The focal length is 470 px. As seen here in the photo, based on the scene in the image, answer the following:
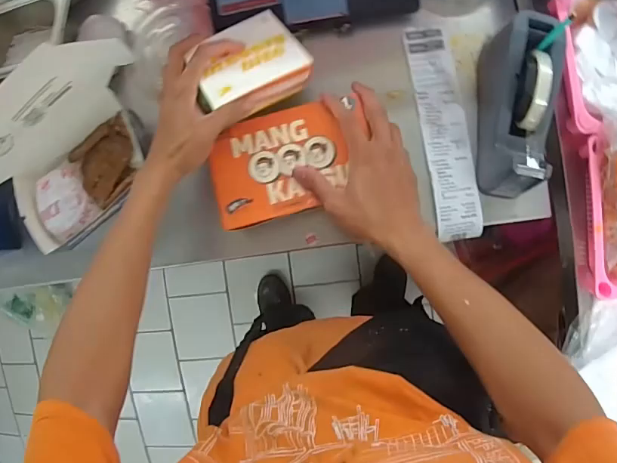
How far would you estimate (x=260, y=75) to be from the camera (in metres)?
0.433

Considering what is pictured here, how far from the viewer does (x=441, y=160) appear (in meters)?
0.515

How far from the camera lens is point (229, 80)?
43.2 cm

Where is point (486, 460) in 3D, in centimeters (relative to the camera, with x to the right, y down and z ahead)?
(11.5, 15.7, 27.1)

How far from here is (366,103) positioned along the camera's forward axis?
1.541 ft

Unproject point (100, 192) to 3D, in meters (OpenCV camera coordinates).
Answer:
(-0.257, -0.048, 0.528)

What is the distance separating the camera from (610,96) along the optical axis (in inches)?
18.30

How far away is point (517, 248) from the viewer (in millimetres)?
1178

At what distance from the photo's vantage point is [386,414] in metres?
0.354

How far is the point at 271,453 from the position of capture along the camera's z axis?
0.347 meters

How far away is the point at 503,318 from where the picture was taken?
35.9 cm

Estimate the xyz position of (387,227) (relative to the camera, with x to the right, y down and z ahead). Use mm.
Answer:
(70, -4, 411)
